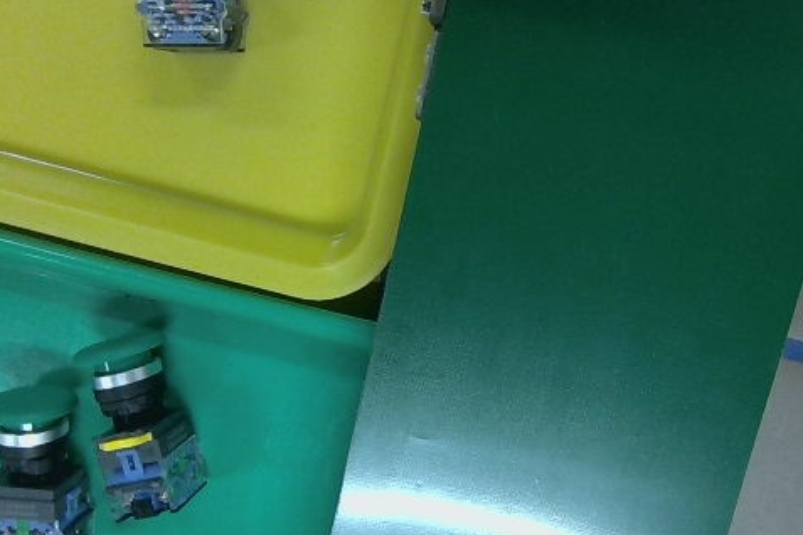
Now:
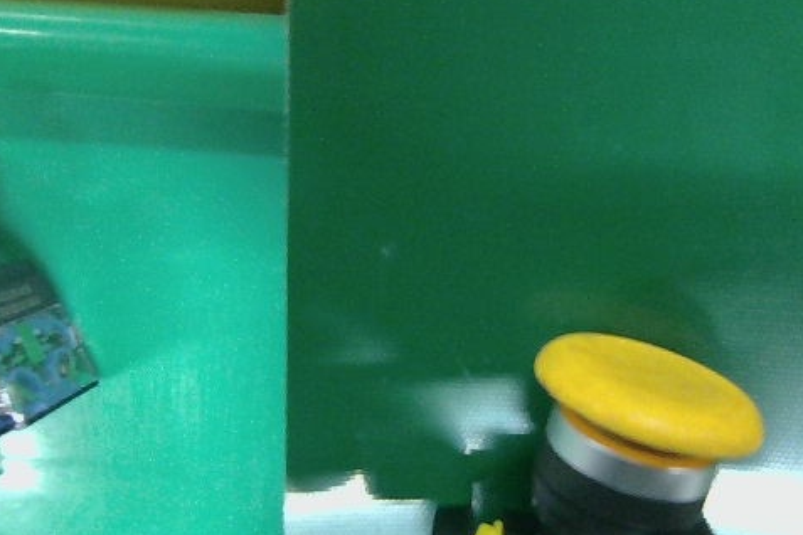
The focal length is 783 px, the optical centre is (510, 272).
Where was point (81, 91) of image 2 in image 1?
[233, 322]
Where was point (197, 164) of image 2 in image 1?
[290, 369]
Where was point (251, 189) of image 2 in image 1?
[318, 388]
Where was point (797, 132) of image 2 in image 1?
[592, 455]
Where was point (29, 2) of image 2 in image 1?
[222, 287]
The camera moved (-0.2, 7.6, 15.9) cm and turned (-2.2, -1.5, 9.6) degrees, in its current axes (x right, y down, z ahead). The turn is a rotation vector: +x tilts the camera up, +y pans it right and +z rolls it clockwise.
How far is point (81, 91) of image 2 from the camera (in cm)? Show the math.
Match in image 1: (233, 322)
Lens distortion: small
Corrected for the turn = (233, 322) rotated by (2.2, 1.5, -9.6) degrees = (266, 335)
Parallax in y = 335 - 91 = 244 px
Pixels from centre = 335 - 272 = 63 px
Depth = (focal length × move down - pixels from centre × move ahead) / parallax = (783 × 7.6 - 63 × 15.9) / 244 = (5950.8 - 1001.7) / 244 = 4949.1 / 244 = 20.3 cm
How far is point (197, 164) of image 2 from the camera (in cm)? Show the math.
Match in image 1: (290, 369)
Lens distortion: small
Corrected for the turn = (290, 369) rotated by (2.2, 1.5, -9.6) degrees = (329, 371)
Parallax in y = 371 - 164 = 207 px
Pixels from centre = 371 - 272 = 99 px
Depth = (focal length × move down - pixels from centre × move ahead) / parallax = (783 × 7.6 - 99 × 15.9) / 207 = (5950.8 - 1574.1) / 207 = 4376.7 / 207 = 21.1 cm
